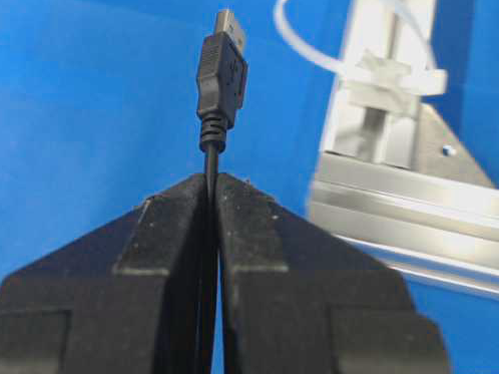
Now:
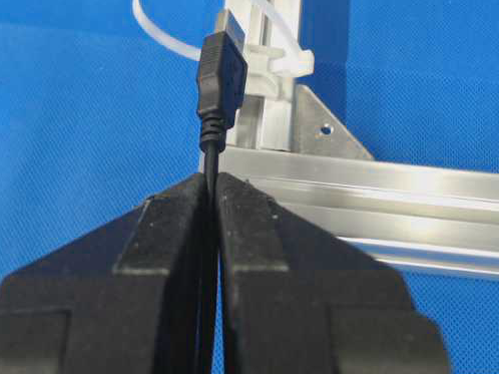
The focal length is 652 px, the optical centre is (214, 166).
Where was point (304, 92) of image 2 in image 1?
[425, 111]
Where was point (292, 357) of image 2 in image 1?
on the gripper
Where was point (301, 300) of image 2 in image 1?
on the gripper
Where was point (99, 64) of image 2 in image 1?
hidden
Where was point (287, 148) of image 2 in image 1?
[406, 166]
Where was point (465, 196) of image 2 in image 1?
out of view
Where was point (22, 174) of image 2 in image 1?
[134, 160]
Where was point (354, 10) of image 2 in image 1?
[479, 31]
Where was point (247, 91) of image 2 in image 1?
[370, 104]
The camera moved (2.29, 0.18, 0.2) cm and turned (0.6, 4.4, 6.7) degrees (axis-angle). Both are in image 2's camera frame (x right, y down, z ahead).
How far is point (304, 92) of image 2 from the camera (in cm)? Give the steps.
Match in image 1: (425, 111)
Lens distortion: small
Corrected for the turn = (425, 111) rotated by (-0.6, -4.4, -6.7) degrees = (364, 98)
Shift in x = 364 - 304 = 60 px
Pixels from centre = 364 - 214 = 150 px
Depth = (focal length * move right - pixels from centre * move ahead) / shift = (652 * 2.29 - 150 * 0.2) / 60 = (1493.08 - 30) / 60 = 1463.08 / 60 = 24.4 cm
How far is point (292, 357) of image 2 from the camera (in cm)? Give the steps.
Match in image 1: it moves with the camera, so can't triangulate
Estimated depth: about 7.7 cm
